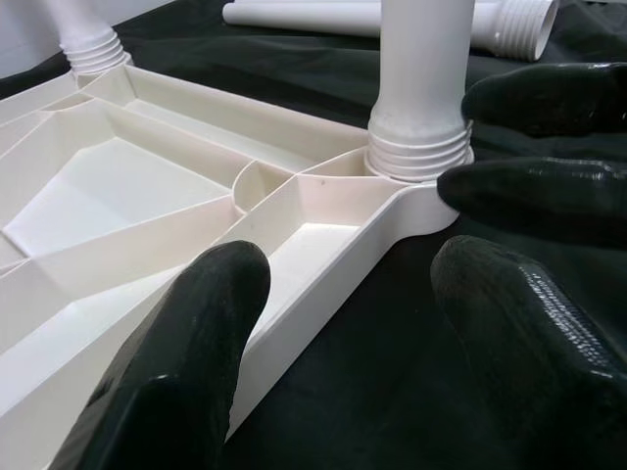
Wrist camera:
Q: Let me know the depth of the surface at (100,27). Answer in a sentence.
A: Along the camera's viewing axis, the surface at (100,27) is 312 millimeters out.
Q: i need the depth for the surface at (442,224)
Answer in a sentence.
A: The surface at (442,224) has a depth from the camera of 189 millimeters.
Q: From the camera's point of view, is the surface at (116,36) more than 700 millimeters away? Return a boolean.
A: false
